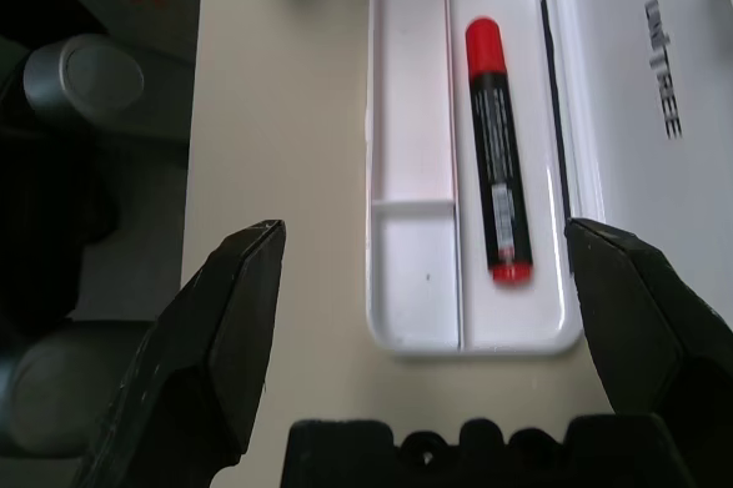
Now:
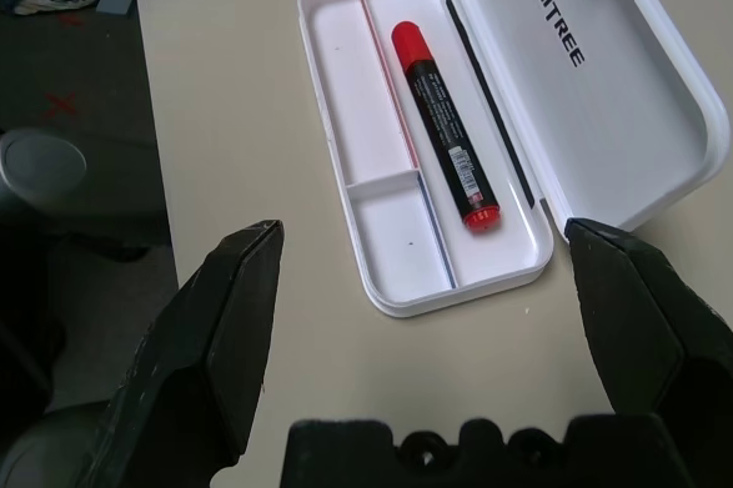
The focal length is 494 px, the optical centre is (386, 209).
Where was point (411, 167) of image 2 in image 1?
[449, 195]
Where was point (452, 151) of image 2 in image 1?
[495, 189]
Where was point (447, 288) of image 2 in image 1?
[454, 339]
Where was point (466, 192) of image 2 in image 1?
[498, 242]
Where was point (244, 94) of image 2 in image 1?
[292, 66]
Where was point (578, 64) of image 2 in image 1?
[672, 133]
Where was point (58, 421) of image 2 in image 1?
[74, 332]
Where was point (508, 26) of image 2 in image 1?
[604, 55]
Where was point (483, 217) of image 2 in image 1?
[510, 274]
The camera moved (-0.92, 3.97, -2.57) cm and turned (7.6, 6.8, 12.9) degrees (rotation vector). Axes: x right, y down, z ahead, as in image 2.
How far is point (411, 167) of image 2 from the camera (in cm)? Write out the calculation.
Same point in image 1: (449, 195)
Lens distortion: small
Corrected for the turn = (449, 195) rotated by (-7.6, -6.8, -12.9) degrees = (393, 253)
Parallax in y = 253 - 167 = 86 px
Pixels from centre = 253 - 209 = 44 px
Depth = (focal length * move down - pixels from centre * move ahead) / parallax = (494 * 3.97 - 44 * (-2.57)) / 86 = (1961.18 - (-113.08)) / 86 = 2074.26 / 86 = 24.1 cm
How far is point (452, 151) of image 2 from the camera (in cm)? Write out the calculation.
Same point in image 1: (495, 189)
Lens distortion: small
Corrected for the turn = (495, 189) rotated by (-7.6, -6.8, -12.9) degrees = (435, 237)
Parallax in y = 237 - 151 = 86 px
Pixels from centre = 237 - 209 = 28 px
Depth = (focal length * move down - pixels from centre * move ahead) / parallax = (494 * 3.97 - 28 * (-2.57)) / 86 = (1961.18 - (-71.96)) / 86 = 2033.14 / 86 = 23.6 cm
